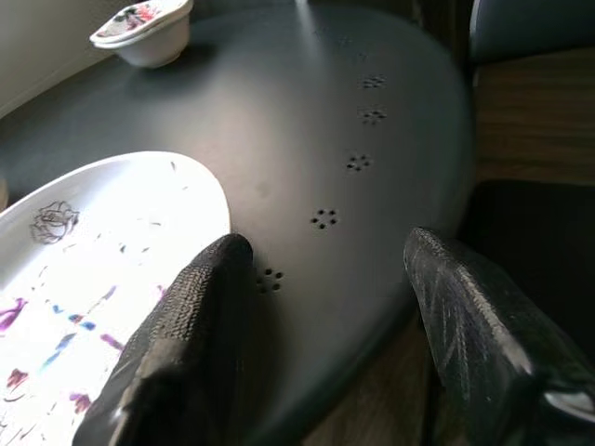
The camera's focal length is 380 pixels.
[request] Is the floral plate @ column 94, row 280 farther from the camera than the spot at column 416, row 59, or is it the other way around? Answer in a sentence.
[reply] Of the pair the floral plate @ column 94, row 280 and the spot at column 416, row 59, the one farther out is the spot at column 416, row 59.
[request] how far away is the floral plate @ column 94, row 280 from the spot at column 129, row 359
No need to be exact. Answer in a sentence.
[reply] A straight line from the spot at column 129, row 359 to the floral plate @ column 94, row 280 would be 20 centimeters long.
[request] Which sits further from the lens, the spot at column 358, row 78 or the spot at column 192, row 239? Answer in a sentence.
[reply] Comparing how far the spot at column 192, row 239 and the spot at column 358, row 78 are from the camera, the farther is the spot at column 358, row 78.
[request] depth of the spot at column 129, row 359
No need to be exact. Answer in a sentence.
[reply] From the viewpoint of this photo, the spot at column 129, row 359 is 6 centimeters away.
